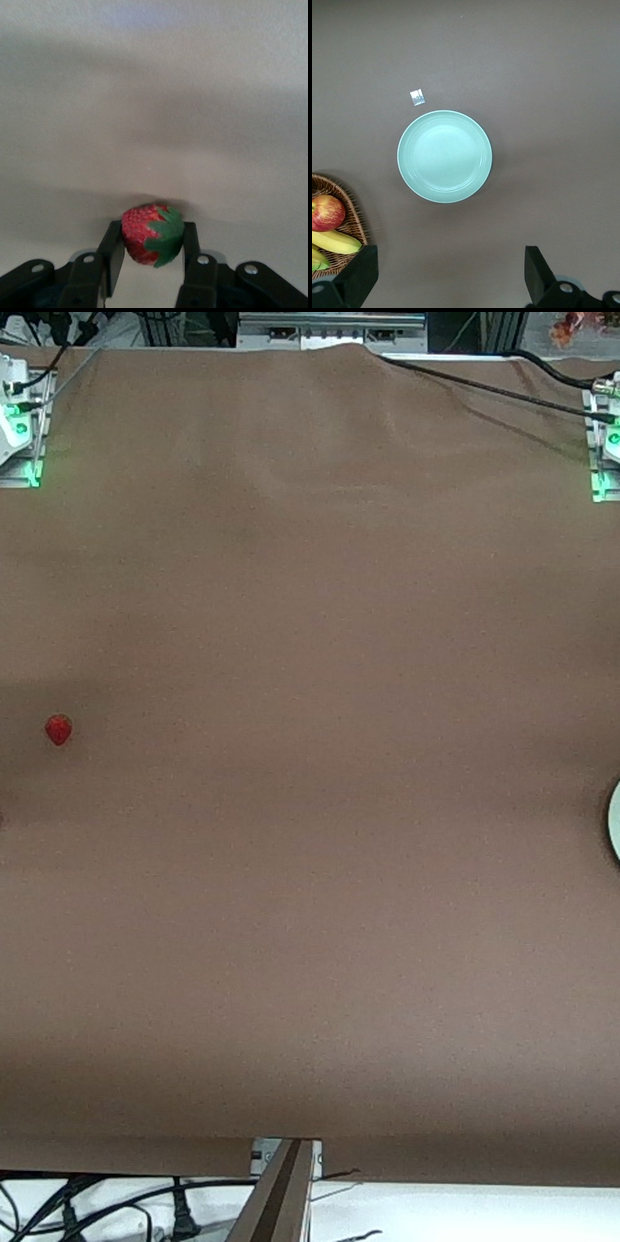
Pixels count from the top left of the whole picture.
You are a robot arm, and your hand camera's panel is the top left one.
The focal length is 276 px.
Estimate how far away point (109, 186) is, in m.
0.159
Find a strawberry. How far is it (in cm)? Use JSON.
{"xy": [150, 234], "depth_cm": 14.1}
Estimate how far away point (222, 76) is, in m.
0.141
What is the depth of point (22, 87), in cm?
14.0
